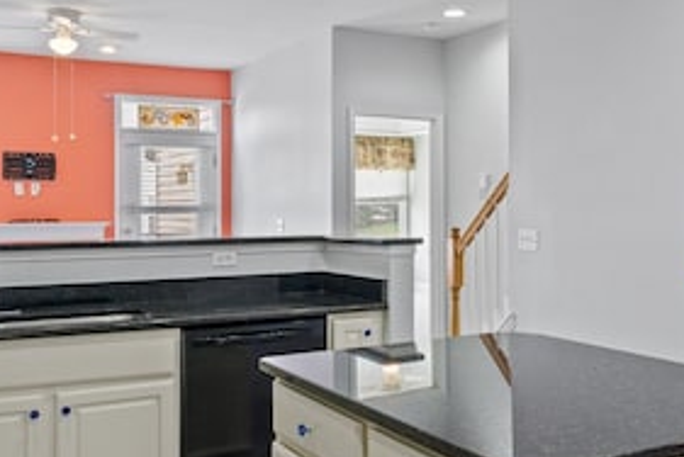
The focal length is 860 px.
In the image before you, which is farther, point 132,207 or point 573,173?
point 132,207

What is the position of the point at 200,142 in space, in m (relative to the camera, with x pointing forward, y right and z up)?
(8.23, -1.29, 0.81)

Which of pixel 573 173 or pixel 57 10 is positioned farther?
pixel 57 10

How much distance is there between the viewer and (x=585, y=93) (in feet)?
12.1

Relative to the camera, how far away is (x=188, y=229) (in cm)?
820

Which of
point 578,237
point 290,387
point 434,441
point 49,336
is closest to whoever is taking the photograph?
point 434,441

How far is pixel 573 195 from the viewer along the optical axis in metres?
3.77

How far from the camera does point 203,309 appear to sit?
12.3 feet

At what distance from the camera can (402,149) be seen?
22.8ft

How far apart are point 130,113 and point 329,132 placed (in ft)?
8.44

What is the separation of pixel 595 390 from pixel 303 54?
5.17 metres

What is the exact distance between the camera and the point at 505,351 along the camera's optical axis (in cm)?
233

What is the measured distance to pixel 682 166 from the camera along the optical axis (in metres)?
3.21

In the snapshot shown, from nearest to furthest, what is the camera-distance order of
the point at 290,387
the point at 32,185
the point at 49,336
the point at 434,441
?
the point at 434,441
the point at 290,387
the point at 49,336
the point at 32,185

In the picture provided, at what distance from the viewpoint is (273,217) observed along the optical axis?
285 inches

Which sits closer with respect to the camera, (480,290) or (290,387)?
(290,387)

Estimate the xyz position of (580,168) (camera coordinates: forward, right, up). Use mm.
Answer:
(3727, 1062, 265)

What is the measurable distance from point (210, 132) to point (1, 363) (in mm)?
5387

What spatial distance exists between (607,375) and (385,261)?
198cm

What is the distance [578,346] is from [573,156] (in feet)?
5.20

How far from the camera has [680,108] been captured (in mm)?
3215

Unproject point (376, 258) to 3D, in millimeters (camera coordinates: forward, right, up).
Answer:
(3965, 165, -140)

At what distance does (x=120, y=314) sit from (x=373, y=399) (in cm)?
210
